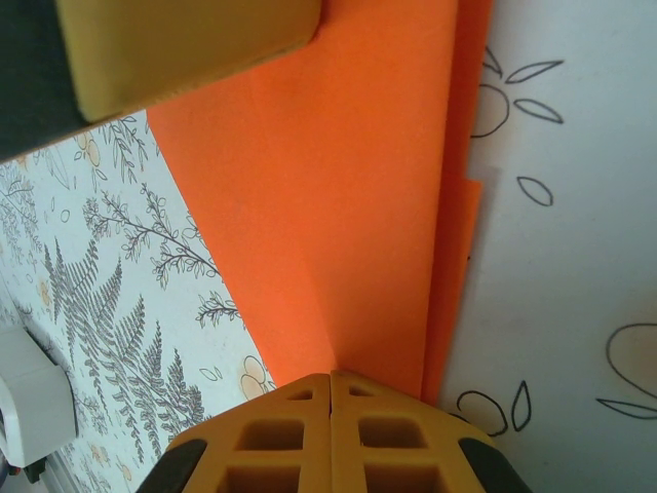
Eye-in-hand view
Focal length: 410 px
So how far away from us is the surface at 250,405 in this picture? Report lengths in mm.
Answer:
75 mm
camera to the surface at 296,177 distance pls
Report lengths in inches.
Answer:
3.4 in
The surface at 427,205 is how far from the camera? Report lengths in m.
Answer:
0.070 m
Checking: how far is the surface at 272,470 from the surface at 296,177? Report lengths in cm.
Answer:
5.5 cm
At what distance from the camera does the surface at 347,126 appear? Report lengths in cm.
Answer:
7.6 cm
